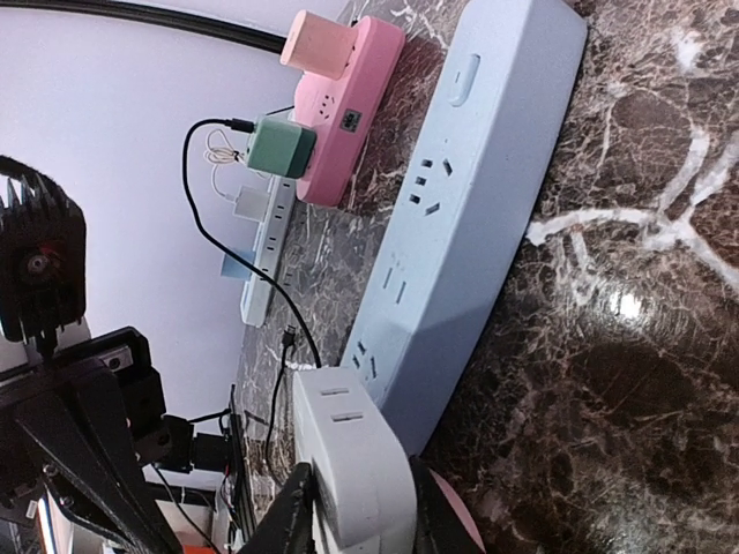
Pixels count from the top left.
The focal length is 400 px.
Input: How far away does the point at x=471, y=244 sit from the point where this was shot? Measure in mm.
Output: Maybe 109 mm.
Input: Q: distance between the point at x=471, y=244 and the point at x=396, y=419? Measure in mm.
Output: Somewhere around 63 mm.
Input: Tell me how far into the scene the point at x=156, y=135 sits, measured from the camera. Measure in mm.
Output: Around 676 mm.
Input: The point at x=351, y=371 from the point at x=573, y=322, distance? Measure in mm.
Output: My estimate is 64 mm.
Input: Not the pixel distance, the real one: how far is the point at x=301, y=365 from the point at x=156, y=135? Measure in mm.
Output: Roughly 614 mm.
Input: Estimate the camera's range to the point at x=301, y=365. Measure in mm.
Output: About 316 mm.
